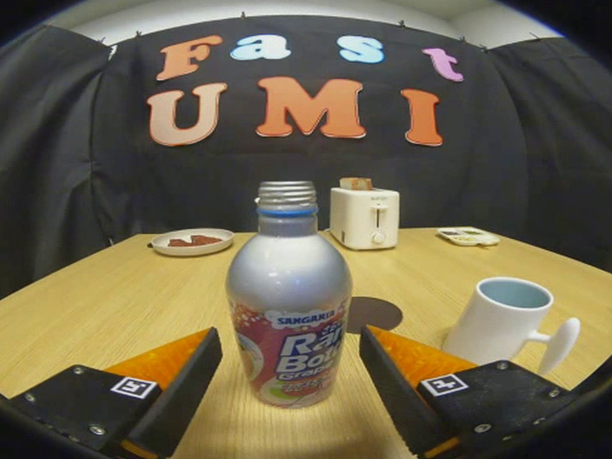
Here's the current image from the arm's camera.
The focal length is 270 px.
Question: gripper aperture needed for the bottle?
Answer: approx. 6.4 centimetres

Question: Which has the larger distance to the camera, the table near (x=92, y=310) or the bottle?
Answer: the table

